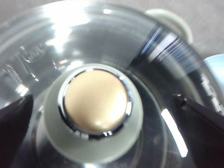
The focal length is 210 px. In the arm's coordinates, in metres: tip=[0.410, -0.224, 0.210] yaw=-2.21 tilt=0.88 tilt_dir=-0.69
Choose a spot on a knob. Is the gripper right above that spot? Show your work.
Knob: pixel (95, 108)
Where the gripper would land: (103, 100)
Offset right in the image: about -0.004 m
Offset up in the image: about -0.006 m
Image right, in the arm's axes = (cos(yaw), sin(yaw)) = (cos(-2.21), sin(-2.21)) = (-0.597, -0.803)
Image up, in the arm's axes = (-sin(yaw), cos(yaw)) = (0.803, -0.597)
Move = offset right * image right + offset up * image up = -0.004 * (-0.597, -0.803) + (-0.006) * (0.803, -0.597) = (-0.002, 0.007) m
Goal = tip + move = (0.410, -0.224) + (-0.002, 0.007) = (0.408, -0.217) m
Distance to move = sqrt((-0.002)^2 + 0.007^2) = 0.007 m
Lined up (within 0.02 m)? 0.007 < 0.02, so yes
